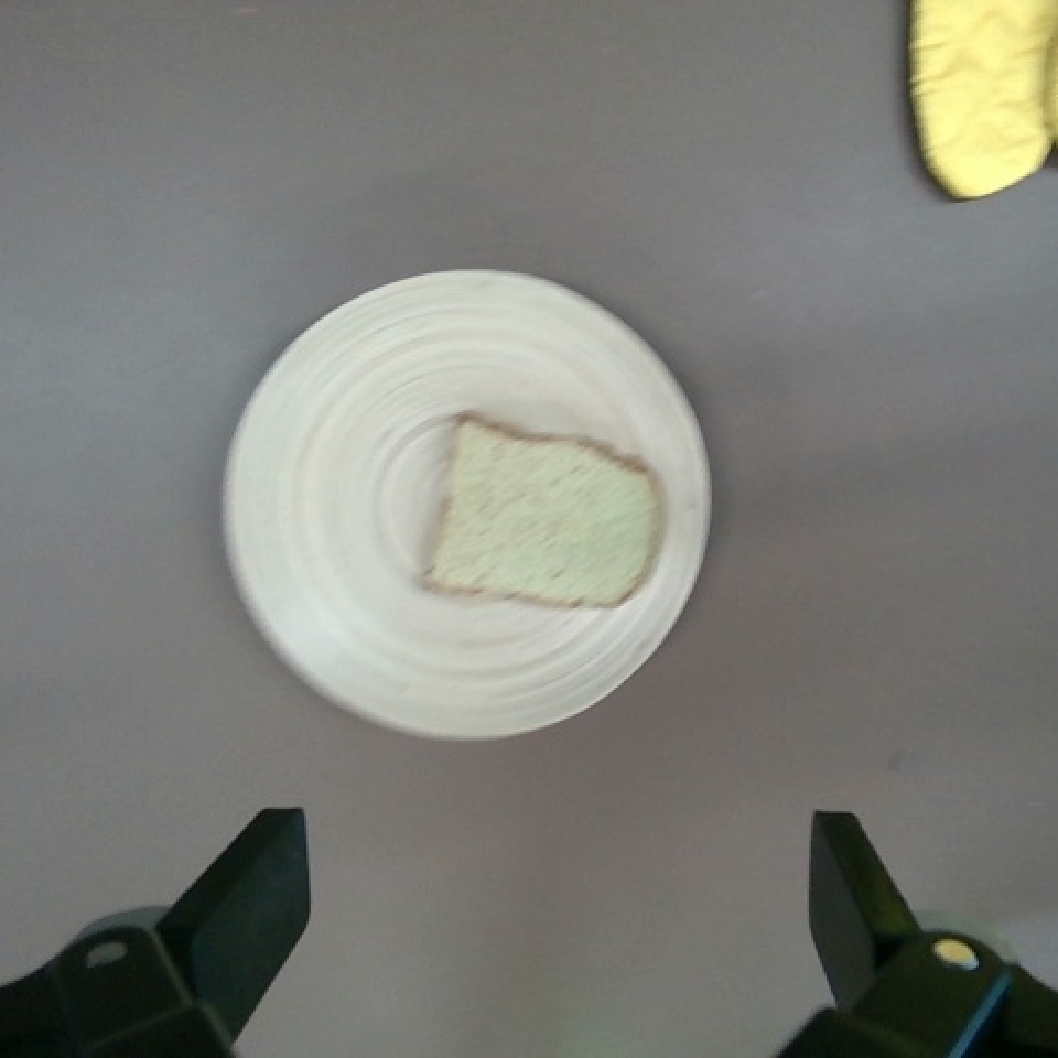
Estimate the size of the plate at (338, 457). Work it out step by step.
Real size ≈ 31.6 cm
Edge pixels: (225, 504), (708, 504)
Size in pixels = 708 − 225 = 483 px
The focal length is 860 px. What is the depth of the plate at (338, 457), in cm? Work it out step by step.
Depth = focal length × real size / size in pixels = 860 × 31.6 / 483 = 56.3 cm
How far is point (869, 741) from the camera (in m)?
0.67
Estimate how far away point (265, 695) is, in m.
0.59
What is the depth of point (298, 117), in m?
0.52
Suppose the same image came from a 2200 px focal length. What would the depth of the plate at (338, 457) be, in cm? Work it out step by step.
Depth = focal length × real size / size in pixels = 2200 × 31.6 / 483 = 143.9 cm
